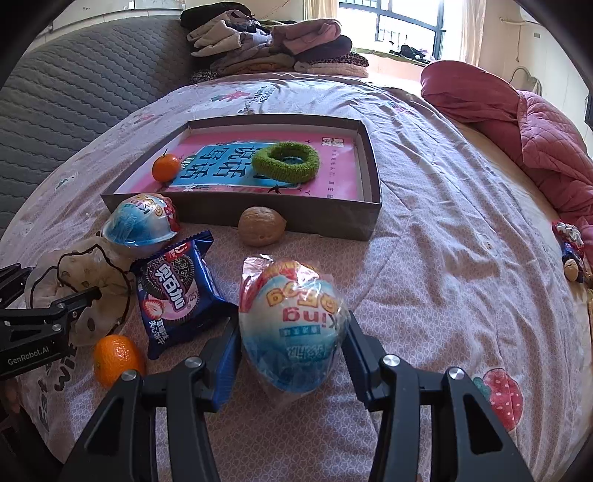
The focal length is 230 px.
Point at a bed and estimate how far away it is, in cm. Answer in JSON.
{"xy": [445, 260], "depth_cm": 16.0}
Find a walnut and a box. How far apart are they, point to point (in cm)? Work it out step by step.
Walnut: at (261, 226), depth ~ 15.7 cm
Box: at (334, 213), depth ~ 16.7 cm
Gap across the image ~ 5.4 cm
Depth gap = 16.7 - 15.7 = 1.0 cm
Total distance = sqrt(gap across the image**2 + depth gap**2) = sqrt(5.4**2 + 1.0**2) = 5.5 cm
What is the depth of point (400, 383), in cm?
6.2
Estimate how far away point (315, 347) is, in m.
0.086
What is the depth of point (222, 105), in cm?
43.7
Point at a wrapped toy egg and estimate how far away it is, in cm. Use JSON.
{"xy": [293, 326], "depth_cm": 8.7}
